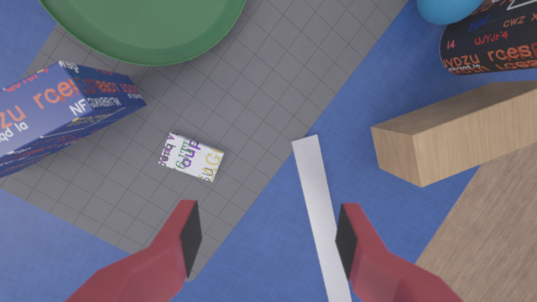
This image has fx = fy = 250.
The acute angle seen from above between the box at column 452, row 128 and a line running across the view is 18 degrees.
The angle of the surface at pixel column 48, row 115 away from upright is 90 degrees.
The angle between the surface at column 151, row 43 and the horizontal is 0 degrees.
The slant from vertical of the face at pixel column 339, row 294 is 90 degrees.
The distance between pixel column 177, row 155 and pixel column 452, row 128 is 26 cm.
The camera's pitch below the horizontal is 75 degrees.
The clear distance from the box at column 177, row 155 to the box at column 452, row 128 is 17 cm.
